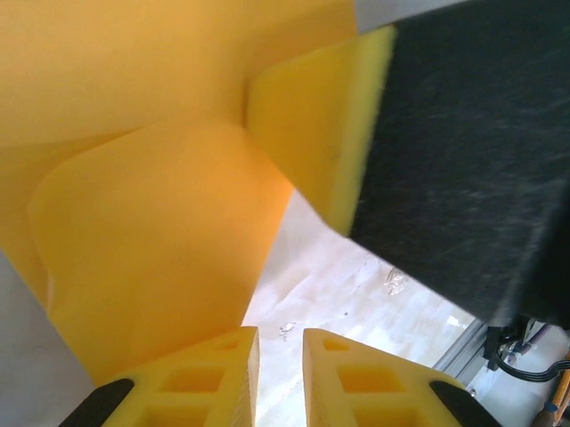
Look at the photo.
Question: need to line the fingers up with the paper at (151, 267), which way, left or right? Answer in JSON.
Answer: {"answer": "left"}

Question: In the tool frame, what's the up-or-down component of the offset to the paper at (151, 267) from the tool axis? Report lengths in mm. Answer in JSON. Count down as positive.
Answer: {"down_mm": -24}

